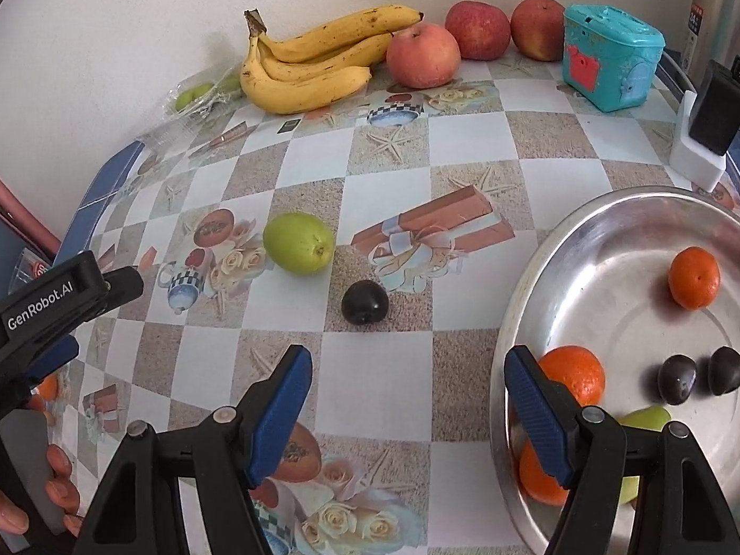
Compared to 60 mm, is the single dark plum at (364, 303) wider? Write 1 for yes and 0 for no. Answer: 0
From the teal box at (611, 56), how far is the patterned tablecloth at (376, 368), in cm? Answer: Roughly 29.0 cm.
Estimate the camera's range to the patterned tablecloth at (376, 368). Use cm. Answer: Roughly 17.3 cm.
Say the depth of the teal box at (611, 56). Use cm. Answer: Roughly 18.1 cm.
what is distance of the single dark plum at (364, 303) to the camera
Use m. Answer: Roughly 0.173 m.
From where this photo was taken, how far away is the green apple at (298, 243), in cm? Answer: Roughly 18.5 cm.
